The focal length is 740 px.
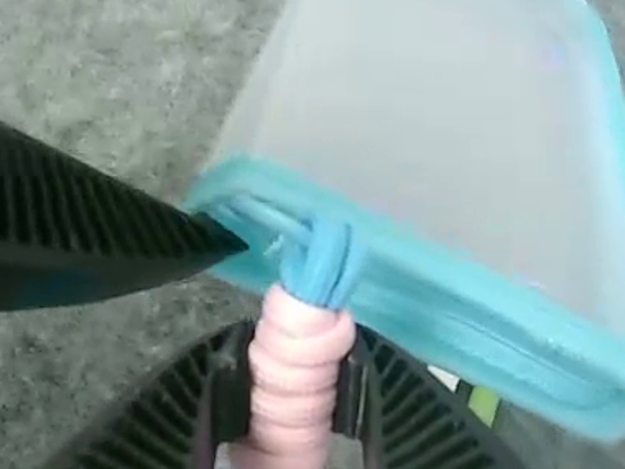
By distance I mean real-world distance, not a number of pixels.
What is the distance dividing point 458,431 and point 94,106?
204 mm

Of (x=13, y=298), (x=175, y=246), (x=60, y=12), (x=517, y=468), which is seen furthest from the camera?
(x=60, y=12)

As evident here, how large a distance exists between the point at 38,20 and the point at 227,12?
69 mm

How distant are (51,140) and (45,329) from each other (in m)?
0.066

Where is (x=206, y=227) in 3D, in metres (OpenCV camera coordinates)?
(-0.022, -0.001, 0.156)

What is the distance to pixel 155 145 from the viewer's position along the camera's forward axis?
26.5 centimetres

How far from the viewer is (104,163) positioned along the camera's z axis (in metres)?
0.260

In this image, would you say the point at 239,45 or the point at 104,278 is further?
the point at 239,45

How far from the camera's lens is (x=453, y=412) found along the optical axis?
107mm

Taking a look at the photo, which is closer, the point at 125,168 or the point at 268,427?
the point at 268,427

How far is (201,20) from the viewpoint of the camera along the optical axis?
0.286 meters

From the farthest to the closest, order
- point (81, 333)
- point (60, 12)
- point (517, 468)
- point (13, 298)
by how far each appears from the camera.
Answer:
1. point (60, 12)
2. point (81, 333)
3. point (13, 298)
4. point (517, 468)

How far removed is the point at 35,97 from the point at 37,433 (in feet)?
0.373

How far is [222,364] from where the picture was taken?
0.120 meters

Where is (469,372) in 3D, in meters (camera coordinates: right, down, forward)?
(0.038, 0.034, 0.179)

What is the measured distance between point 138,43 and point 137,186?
0.057m

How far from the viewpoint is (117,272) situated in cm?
12.8

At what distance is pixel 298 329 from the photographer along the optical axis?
0.124m

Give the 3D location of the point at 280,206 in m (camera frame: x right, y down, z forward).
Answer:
(-0.006, -0.005, 0.139)

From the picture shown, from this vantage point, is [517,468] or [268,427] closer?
[517,468]

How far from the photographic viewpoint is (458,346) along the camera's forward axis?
176mm

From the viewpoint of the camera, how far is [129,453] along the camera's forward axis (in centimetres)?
9.6

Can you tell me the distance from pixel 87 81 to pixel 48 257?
0.172m
